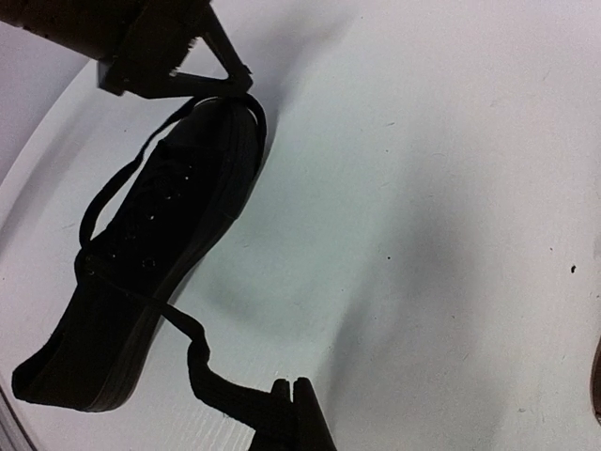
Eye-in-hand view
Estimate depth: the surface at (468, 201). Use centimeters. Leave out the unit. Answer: 17.4
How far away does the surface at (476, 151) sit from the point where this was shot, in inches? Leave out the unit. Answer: 7.3
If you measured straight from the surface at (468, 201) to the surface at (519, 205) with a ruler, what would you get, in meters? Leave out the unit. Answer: 0.034
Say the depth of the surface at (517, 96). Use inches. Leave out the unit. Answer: 7.6
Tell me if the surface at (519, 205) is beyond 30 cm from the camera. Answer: No
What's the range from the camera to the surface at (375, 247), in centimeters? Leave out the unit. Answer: 18.0
